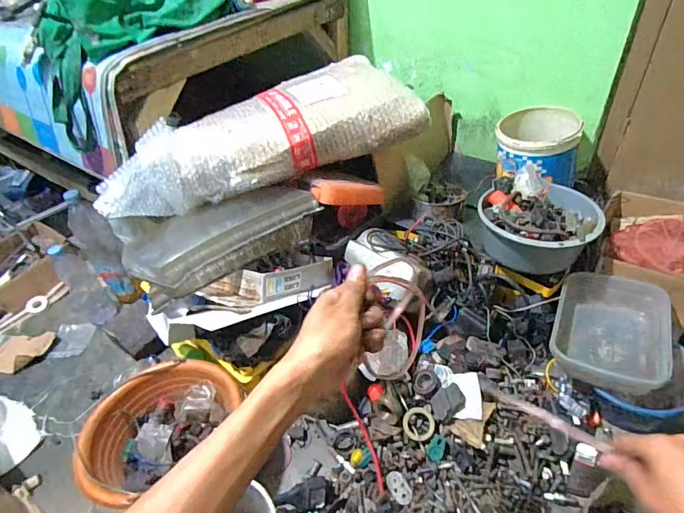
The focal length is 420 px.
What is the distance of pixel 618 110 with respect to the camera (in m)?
0.964

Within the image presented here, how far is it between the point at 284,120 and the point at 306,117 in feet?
0.148

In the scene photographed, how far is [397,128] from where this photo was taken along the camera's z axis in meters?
0.894

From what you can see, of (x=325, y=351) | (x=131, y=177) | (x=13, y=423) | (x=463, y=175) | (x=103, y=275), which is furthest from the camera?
(x=463, y=175)

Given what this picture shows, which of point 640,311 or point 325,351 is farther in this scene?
point 640,311

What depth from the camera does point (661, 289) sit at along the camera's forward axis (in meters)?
0.813

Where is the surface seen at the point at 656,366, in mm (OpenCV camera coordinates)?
(556, 195, 747)

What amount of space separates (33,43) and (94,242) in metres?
0.447

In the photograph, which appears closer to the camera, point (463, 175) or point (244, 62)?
point (244, 62)

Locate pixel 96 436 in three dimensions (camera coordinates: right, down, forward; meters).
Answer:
(-0.419, 0.307, 0.729)

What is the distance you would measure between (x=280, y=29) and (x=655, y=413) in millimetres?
1113

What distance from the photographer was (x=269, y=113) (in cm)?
87.7

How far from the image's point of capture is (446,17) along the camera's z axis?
1067 mm

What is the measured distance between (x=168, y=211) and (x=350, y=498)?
2.163 ft

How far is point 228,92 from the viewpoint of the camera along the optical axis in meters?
1.001

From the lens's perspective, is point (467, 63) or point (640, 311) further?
point (467, 63)

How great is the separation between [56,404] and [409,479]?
795 millimetres

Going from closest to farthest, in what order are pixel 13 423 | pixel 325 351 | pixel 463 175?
1. pixel 325 351
2. pixel 13 423
3. pixel 463 175

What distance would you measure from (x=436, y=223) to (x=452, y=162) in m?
0.342

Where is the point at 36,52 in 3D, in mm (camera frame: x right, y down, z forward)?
(-620, -414, 867)

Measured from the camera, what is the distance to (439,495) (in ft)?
2.378

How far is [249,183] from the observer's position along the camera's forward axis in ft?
2.700

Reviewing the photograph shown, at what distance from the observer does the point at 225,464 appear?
298 mm
